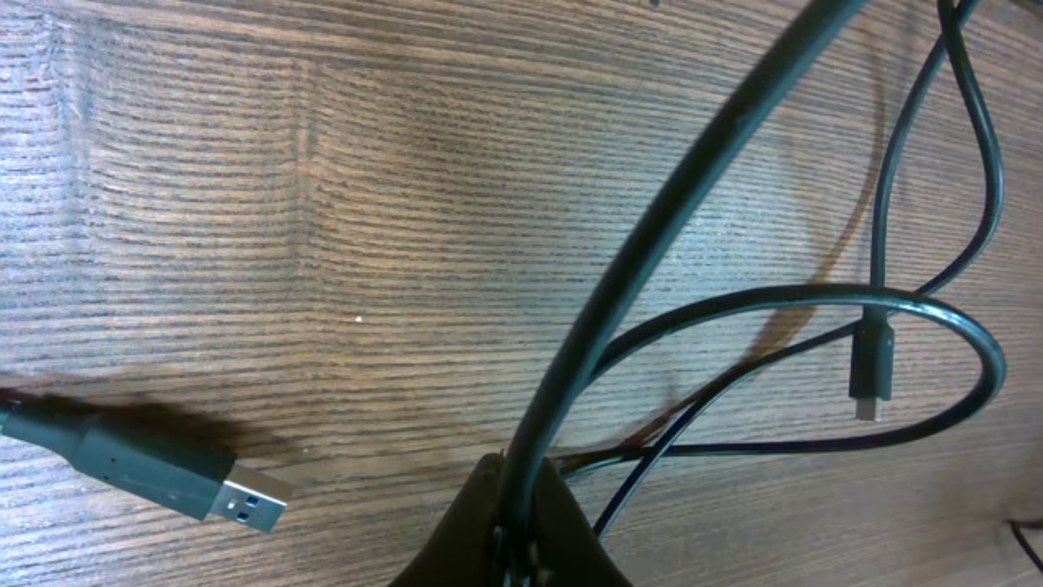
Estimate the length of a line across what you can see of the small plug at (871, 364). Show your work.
Real span ~ 1.2 cm
Edge pixels: (852, 364), (892, 365)
Span in the image = sqrt((892 - 852)**2 + (365 - 364)**2) = 40 px
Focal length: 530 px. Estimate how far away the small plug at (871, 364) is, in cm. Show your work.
Depth = focal length * real span / span in the image = 530 * 1.2 / 40 = 15.9 cm
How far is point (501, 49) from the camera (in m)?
0.116
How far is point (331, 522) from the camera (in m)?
0.128
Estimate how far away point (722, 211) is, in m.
0.153
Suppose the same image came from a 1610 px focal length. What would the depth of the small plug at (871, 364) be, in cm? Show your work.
Depth = focal length * real span / span in the image = 1610 * 1.2 / 40 = 48.3 cm
